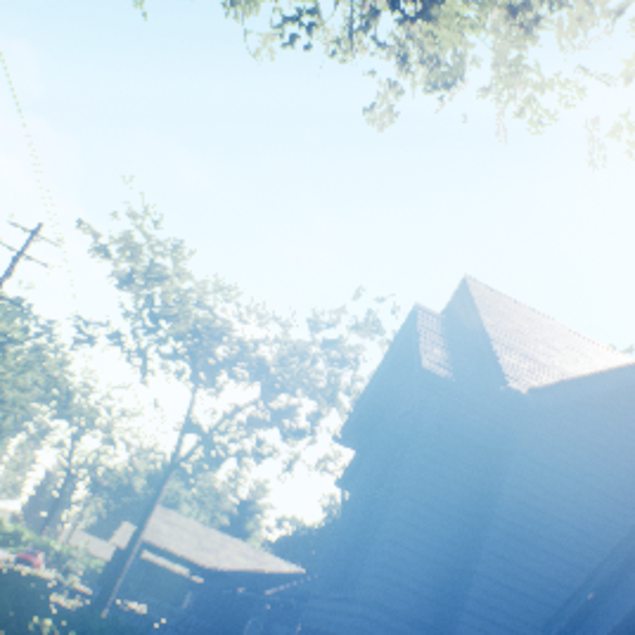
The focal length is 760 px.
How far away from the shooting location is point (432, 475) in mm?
11109

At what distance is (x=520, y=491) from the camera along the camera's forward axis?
10725 millimetres

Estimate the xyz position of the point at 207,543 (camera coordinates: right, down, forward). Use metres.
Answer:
(-5.79, 12.49, 42.45)

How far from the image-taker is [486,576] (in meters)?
10.2

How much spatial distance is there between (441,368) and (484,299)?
16.7 ft

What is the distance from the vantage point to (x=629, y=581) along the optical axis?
3.90 meters

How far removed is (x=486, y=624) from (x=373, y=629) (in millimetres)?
1538

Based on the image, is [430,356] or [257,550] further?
[257,550]

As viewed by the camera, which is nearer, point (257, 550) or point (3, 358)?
point (257, 550)

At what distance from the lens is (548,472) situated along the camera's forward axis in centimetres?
1090

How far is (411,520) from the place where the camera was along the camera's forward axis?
35.5 feet

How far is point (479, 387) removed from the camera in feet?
37.3

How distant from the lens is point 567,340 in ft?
53.5

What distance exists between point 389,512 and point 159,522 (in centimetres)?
3348

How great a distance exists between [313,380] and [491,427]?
911 inches

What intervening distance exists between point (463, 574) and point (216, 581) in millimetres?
40192

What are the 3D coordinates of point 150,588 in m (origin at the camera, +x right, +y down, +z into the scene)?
(-13.65, 22.96, 65.64)

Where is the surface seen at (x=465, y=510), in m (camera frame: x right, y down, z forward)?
(2.24, 2.87, 11.04)

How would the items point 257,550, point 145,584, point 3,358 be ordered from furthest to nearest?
point 3,358, point 145,584, point 257,550

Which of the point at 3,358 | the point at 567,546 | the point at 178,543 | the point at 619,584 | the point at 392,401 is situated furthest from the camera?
the point at 3,358

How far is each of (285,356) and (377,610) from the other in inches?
1055

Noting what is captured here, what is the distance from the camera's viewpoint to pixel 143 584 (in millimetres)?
65636

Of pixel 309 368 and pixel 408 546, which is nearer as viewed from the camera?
pixel 408 546
